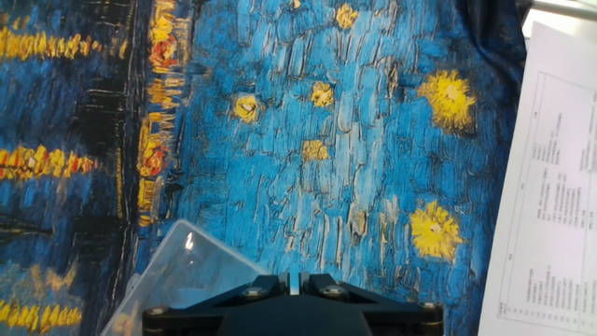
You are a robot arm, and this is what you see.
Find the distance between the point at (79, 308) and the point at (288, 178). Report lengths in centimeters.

20.5

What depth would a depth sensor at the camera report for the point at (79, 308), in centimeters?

35.3

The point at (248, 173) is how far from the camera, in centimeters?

37.5

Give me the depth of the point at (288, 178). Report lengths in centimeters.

37.5

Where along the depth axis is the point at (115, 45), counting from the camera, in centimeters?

39.3

